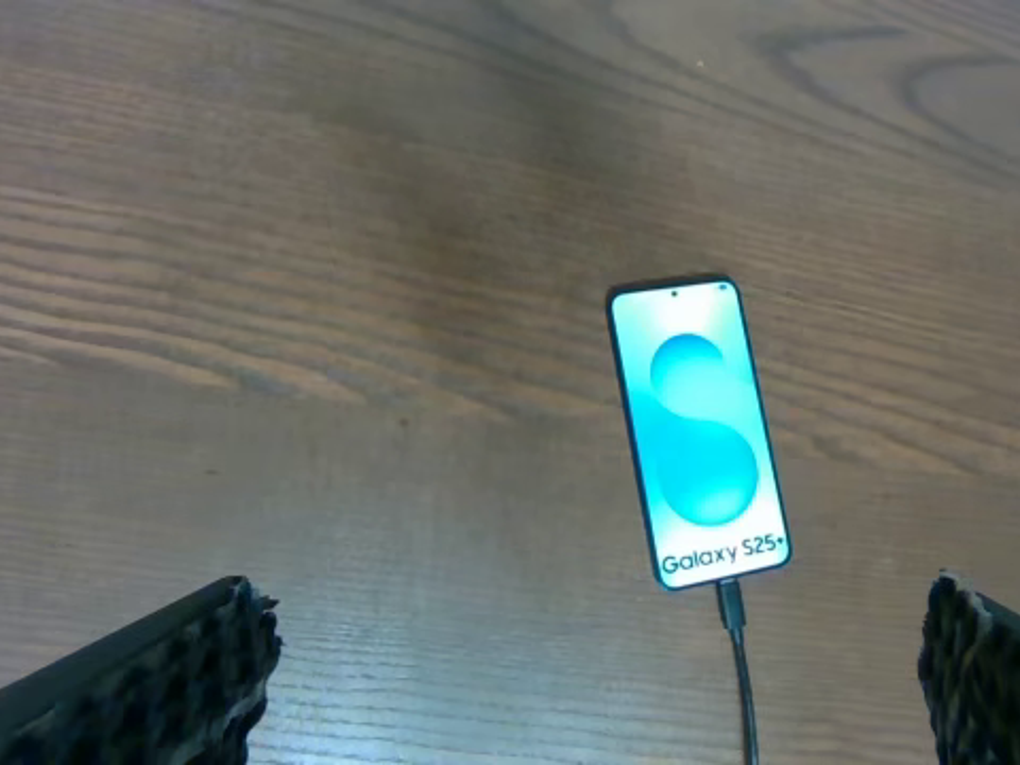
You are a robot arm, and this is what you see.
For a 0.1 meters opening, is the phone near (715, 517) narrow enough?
Yep.
